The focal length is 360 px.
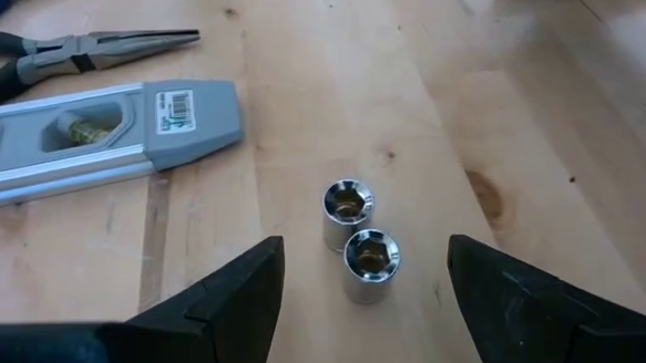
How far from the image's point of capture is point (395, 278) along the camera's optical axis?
0.418ft

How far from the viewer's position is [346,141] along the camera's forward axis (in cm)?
16.0

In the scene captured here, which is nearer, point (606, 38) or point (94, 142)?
point (94, 142)

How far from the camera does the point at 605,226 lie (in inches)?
5.39

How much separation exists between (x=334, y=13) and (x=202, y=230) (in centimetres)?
14.8

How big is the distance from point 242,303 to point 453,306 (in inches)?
3.26

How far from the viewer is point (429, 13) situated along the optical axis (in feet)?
0.690

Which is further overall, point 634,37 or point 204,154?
point 634,37

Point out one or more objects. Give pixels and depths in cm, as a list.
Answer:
- level (88, 127): 15.1 cm

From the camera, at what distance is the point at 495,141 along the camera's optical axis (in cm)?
16.0

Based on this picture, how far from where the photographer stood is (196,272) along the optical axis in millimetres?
129

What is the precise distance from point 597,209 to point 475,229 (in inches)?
2.08

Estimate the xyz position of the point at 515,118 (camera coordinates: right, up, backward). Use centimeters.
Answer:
(9.1, 3.0, -16.7)

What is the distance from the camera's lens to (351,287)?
11.3 cm

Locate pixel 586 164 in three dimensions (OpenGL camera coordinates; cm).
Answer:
(11.6, 0.8, -15.3)

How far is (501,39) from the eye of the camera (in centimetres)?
19.8

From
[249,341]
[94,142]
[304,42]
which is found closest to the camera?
[249,341]

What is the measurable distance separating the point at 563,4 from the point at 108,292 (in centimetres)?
28.2
